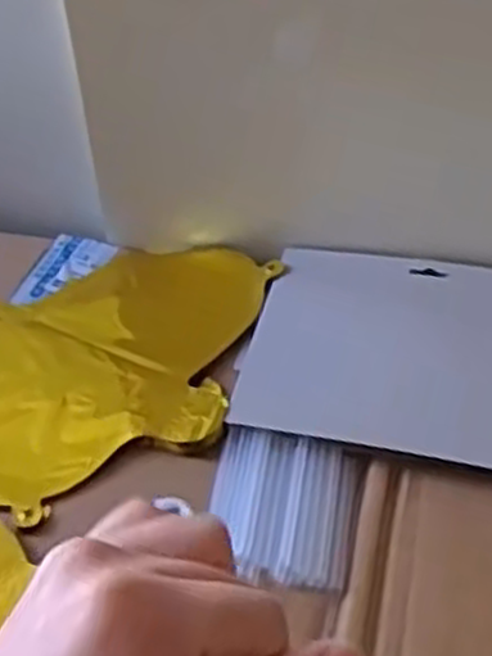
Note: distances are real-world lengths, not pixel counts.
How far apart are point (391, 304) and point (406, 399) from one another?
77 millimetres

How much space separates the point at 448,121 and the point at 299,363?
0.250 m

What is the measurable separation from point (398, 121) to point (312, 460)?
29.3 centimetres

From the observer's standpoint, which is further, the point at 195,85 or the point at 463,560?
the point at 195,85

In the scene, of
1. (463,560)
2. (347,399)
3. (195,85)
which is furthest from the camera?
(195,85)

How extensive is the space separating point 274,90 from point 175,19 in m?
0.098

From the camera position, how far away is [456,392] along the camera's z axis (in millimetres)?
565

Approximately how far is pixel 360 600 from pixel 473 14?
0.435 meters

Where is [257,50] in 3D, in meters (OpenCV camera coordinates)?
(0.009, -0.198, 0.653)

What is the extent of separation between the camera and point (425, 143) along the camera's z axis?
70.1cm

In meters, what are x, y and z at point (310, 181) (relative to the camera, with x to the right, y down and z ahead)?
(0.047, -0.107, 0.682)

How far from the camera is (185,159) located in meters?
0.651

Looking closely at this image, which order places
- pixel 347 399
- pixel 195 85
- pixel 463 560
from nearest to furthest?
pixel 463 560 → pixel 347 399 → pixel 195 85

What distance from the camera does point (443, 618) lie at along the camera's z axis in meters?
0.473

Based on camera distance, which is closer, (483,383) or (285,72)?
(483,383)

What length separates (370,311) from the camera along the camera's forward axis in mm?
612

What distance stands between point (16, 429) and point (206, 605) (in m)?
0.367

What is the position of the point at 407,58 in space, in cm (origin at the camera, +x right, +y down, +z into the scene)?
(12.3, -20.5, 70.2)

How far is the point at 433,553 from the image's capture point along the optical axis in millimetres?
497

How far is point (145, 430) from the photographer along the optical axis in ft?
1.797

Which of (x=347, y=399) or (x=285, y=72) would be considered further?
(x=285, y=72)

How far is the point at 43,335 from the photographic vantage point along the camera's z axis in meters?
0.617

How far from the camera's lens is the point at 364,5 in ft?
2.230
